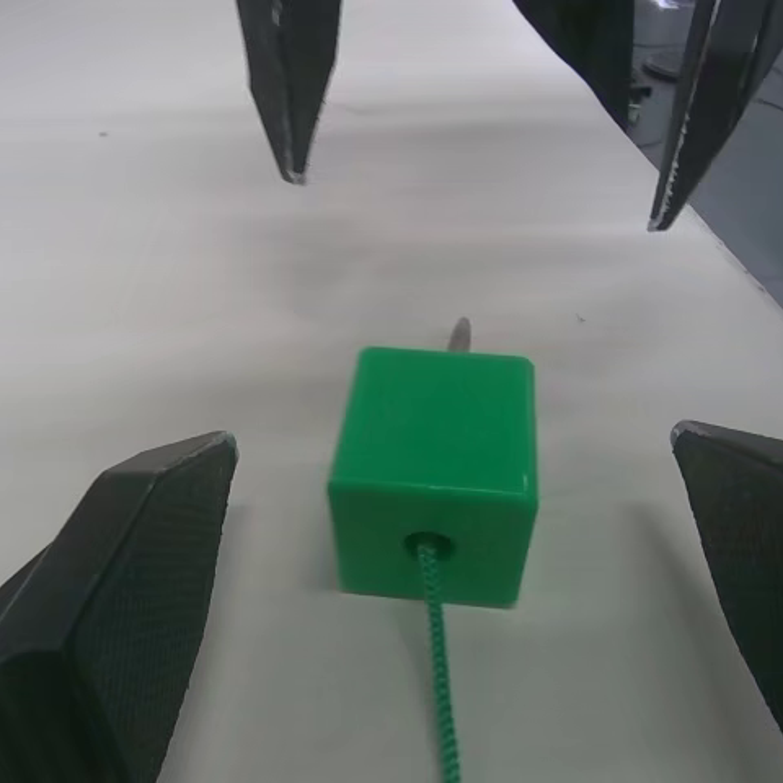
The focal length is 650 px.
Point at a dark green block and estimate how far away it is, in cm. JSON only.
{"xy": [437, 465], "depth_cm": 8.7}
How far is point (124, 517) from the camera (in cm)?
6.7
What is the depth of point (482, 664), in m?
0.095
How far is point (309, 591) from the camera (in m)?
0.103
